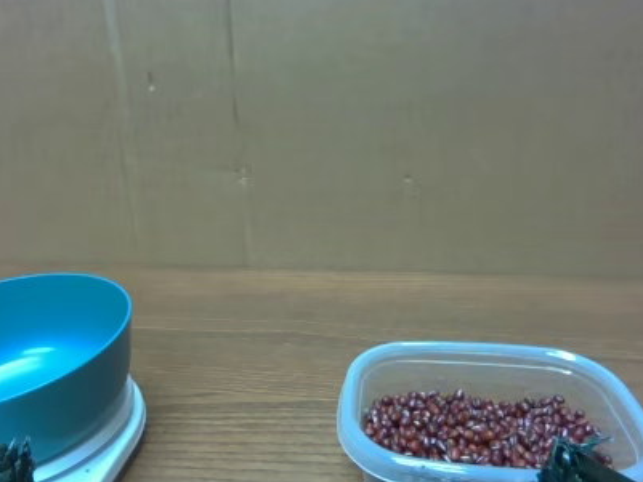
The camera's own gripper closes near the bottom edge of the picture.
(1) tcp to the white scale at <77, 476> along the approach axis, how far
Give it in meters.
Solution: About 0.165 m
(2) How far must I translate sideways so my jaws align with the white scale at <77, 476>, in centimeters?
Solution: Left: 13.0 cm
